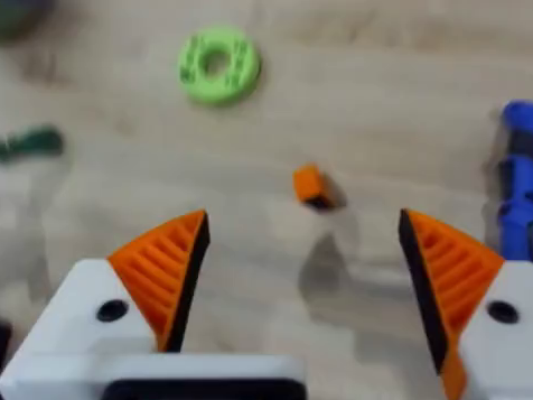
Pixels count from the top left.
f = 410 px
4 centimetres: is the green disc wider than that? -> Yep.
